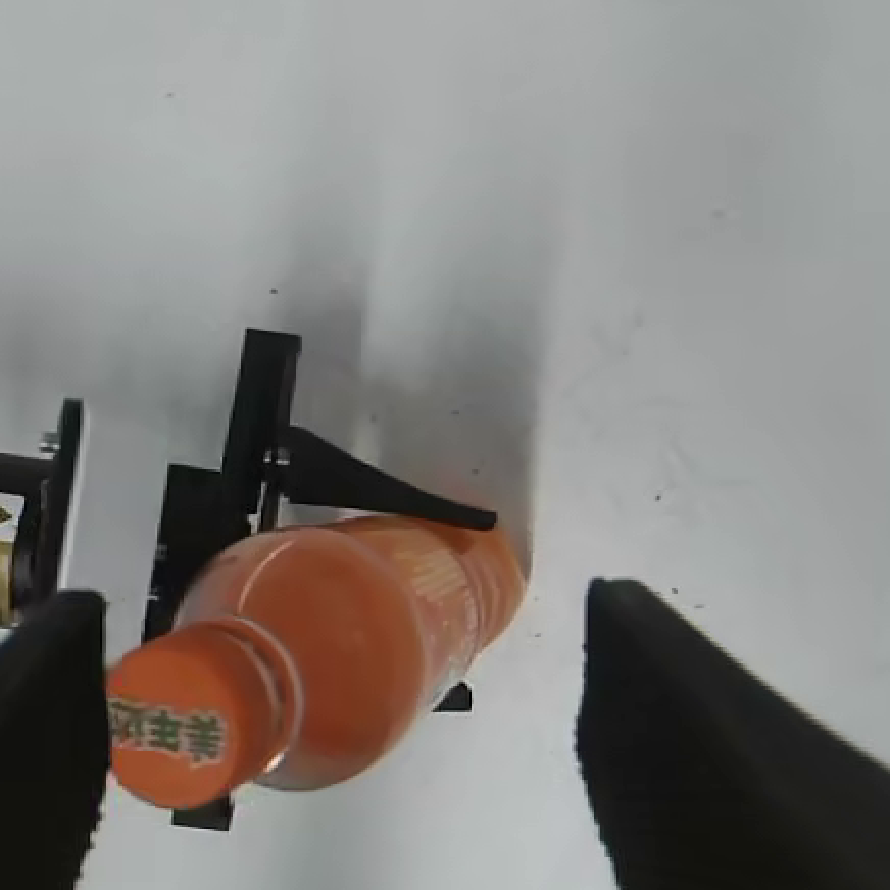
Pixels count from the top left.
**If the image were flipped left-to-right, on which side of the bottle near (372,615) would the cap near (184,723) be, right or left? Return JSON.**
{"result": "right"}

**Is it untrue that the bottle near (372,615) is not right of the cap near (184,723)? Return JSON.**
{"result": "yes"}

